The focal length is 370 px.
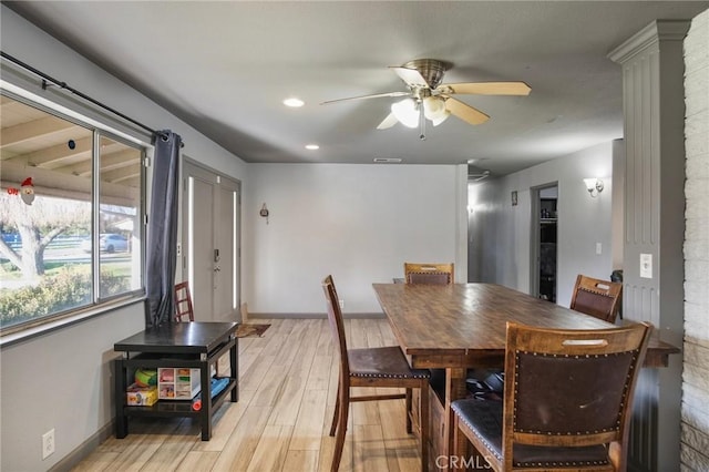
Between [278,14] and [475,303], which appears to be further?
[475,303]

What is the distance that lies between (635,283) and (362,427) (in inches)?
72.8

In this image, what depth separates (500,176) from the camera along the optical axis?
680 centimetres

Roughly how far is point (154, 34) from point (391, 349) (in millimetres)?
2175

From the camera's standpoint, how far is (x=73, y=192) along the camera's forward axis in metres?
2.16

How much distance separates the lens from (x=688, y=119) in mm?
1764

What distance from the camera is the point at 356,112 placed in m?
3.08

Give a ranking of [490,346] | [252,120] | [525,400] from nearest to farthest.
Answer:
[525,400] → [490,346] → [252,120]

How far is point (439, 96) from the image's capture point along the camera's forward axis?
214 centimetres

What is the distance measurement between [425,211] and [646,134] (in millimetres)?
3735

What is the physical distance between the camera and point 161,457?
6.95 feet

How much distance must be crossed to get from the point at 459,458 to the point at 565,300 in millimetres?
4040

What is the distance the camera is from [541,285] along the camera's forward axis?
6.15 metres

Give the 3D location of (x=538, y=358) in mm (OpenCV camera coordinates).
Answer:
(574, 381, 1137)

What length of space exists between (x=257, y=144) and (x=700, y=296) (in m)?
4.00

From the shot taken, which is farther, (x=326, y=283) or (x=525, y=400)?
(x=326, y=283)

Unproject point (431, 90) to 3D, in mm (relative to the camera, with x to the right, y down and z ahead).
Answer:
(457, -864, 2168)

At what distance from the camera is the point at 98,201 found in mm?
2334

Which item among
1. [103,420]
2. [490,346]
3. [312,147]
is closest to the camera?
[490,346]

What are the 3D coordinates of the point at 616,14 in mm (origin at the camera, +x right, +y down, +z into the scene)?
(1224, -1033, 1707)

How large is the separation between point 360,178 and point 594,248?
3182 millimetres

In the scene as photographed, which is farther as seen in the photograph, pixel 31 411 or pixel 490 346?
pixel 31 411

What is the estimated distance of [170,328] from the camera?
268 centimetres
